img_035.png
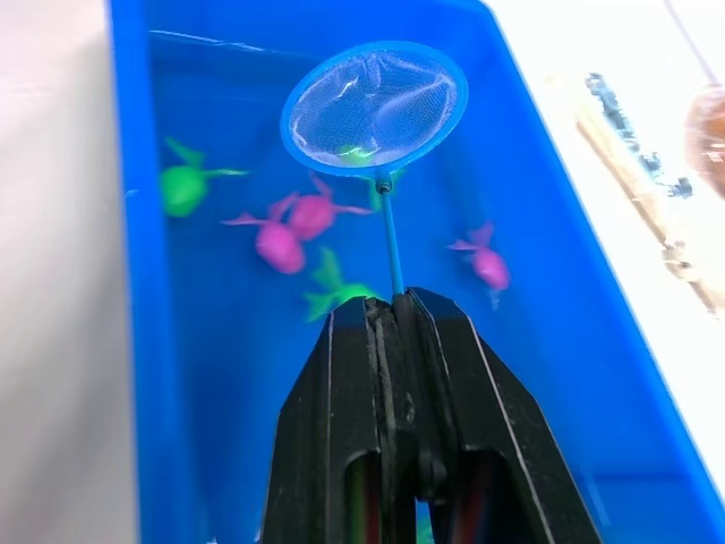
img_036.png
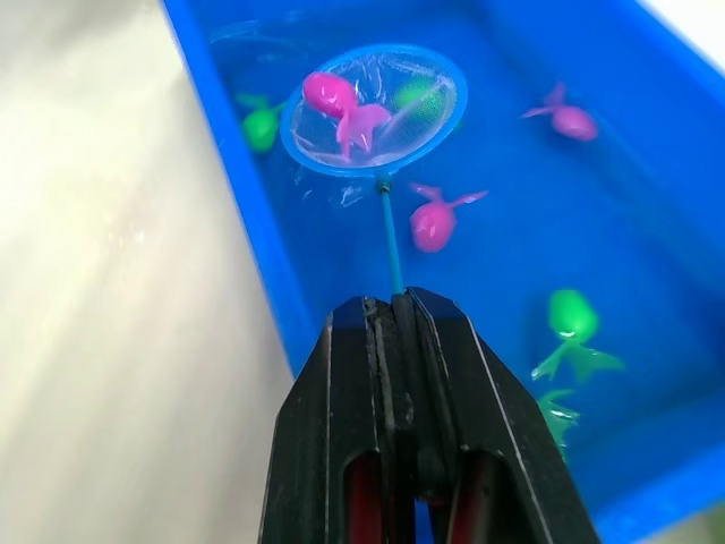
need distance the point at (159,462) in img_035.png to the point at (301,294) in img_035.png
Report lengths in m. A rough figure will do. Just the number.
0.10
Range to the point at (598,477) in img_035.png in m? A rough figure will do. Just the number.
0.19
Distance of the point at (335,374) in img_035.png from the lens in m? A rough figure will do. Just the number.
0.07
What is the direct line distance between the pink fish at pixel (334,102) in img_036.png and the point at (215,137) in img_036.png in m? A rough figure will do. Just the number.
0.05
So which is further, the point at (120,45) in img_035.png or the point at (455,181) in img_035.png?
point at (455,181) in img_035.png
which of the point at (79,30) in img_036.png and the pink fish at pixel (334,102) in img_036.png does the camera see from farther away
point at (79,30) in img_036.png
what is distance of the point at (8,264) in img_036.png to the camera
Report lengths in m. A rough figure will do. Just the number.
0.22
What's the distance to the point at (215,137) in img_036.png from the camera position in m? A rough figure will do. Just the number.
0.17
